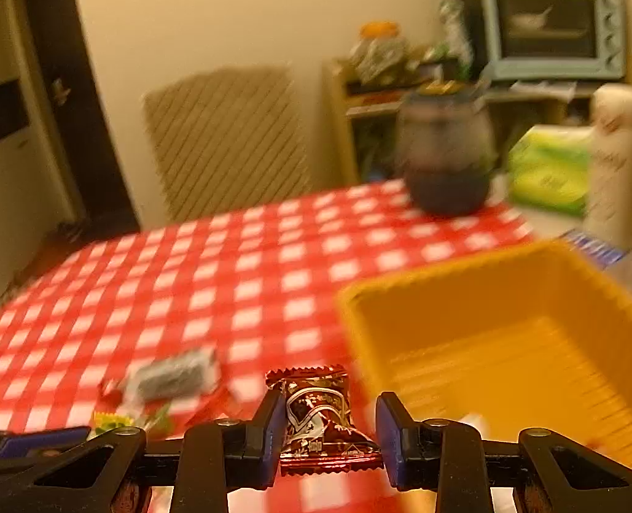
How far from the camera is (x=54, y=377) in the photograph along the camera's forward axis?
16.49 inches

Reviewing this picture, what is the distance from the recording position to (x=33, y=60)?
8.263ft

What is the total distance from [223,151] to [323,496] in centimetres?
107.3

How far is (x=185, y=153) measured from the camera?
1.198m

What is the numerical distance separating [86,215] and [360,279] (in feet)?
10.440

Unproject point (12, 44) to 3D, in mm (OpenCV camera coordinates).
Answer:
(-2054, -1478, 2366)

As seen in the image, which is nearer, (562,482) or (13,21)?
(562,482)

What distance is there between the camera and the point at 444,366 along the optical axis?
1.142ft

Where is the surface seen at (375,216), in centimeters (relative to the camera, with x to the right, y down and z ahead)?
(7.9, -5.3, 60.6)

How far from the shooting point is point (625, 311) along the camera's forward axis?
27.8cm

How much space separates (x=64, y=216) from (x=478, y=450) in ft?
11.213

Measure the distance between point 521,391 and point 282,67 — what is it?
1058 mm

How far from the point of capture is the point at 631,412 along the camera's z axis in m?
0.258

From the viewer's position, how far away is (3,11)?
7.295 ft

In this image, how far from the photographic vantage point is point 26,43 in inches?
95.94

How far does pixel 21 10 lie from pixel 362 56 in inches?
106.60

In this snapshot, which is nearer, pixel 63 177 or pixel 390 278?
pixel 390 278

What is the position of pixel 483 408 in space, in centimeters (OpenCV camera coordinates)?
(12.2, 10.9, 30.5)

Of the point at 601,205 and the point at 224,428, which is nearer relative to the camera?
the point at 224,428

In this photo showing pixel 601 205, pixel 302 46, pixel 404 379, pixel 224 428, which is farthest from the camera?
pixel 302 46

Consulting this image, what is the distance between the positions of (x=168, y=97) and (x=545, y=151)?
961mm

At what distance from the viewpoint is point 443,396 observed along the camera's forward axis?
32.3cm

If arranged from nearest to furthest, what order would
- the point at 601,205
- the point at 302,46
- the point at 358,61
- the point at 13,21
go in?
the point at 601,205 → the point at 358,61 → the point at 302,46 → the point at 13,21
